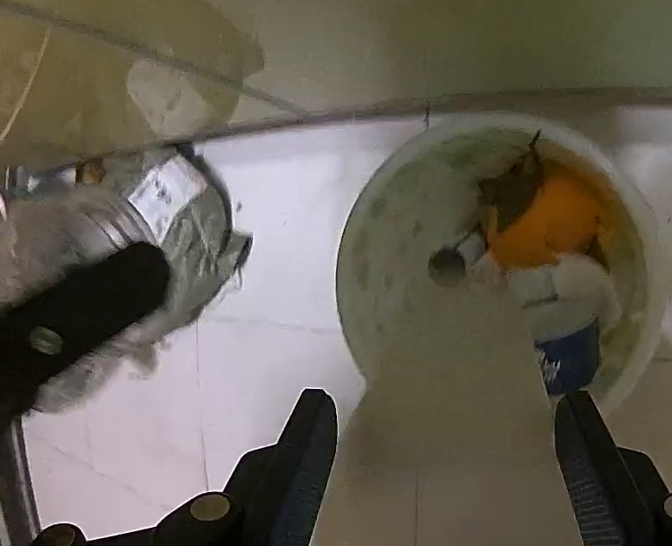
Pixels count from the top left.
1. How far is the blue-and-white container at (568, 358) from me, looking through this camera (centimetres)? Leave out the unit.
29.0
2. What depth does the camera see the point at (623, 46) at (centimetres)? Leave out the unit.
23.9
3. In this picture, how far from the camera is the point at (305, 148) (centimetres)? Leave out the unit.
54.0
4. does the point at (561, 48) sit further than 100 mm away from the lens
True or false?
true
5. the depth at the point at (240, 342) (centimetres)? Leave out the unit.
59.7
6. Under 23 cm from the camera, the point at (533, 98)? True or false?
false
